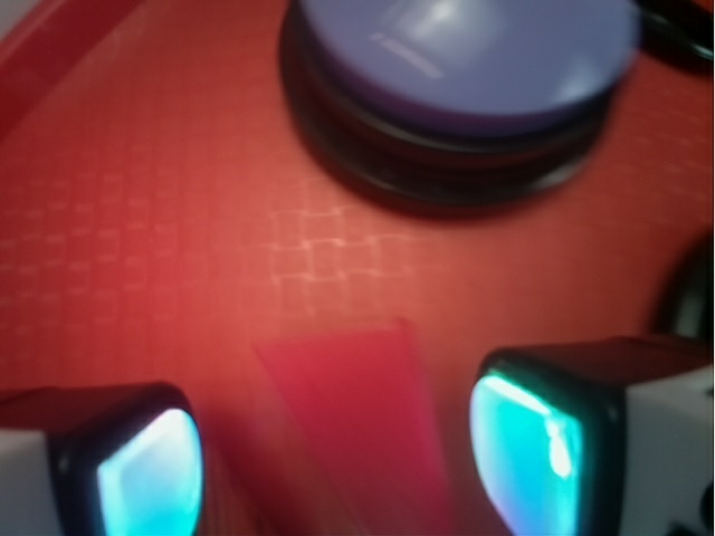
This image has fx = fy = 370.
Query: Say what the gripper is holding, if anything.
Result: Nothing; its jaws are apart
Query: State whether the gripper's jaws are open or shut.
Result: Open
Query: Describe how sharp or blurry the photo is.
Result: Blurry and soft
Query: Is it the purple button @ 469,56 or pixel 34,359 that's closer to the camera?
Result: the purple button @ 469,56
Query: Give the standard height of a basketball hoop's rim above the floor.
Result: 10 feet (about 3.05 m)
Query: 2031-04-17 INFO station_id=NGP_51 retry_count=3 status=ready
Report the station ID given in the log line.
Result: The station ID is NGP_51.
